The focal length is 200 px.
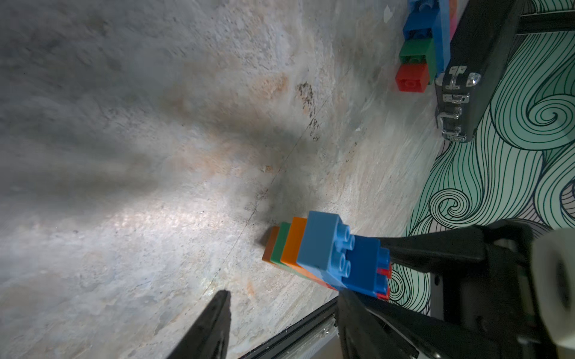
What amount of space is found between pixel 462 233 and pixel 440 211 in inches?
26.46

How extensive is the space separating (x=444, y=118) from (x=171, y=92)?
573 mm

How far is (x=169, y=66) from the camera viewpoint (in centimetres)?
10.3

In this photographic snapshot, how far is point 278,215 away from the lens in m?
0.20

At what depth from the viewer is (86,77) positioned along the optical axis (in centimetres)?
8.5

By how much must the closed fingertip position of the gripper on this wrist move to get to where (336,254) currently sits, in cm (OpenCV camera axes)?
(3.2, -0.9, 2.9)

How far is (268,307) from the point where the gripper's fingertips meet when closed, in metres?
0.18

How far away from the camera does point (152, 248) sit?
0.420ft

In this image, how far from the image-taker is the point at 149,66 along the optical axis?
0.10 meters

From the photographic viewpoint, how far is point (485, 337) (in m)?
0.11

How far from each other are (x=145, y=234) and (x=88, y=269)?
0.097ft

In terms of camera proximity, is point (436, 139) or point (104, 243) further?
point (436, 139)

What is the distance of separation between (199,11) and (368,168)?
11.00 inches

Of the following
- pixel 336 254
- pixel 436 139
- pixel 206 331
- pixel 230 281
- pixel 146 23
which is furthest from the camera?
pixel 436 139

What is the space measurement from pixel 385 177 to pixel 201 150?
0.35 m

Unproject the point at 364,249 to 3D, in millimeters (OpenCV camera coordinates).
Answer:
(56, 43, 140)

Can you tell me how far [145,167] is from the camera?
111 millimetres

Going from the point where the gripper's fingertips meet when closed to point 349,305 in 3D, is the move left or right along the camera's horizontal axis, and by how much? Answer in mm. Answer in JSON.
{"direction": "right", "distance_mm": 26}

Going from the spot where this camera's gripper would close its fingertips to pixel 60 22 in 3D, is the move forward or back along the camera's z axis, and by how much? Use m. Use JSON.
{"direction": "back", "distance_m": 0.019}

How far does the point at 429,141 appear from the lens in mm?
512

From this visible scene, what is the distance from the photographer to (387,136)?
1.051 ft

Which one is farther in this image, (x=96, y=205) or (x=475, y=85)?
(x=475, y=85)

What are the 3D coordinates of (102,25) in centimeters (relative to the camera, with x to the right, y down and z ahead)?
(-7.5, -6.2, 8.4)

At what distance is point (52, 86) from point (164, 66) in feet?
0.14

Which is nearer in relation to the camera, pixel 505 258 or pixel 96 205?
pixel 96 205

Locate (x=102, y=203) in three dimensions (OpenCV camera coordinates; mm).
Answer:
(-93, 9, 103)

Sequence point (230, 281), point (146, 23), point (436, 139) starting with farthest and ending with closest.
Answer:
point (436, 139), point (230, 281), point (146, 23)
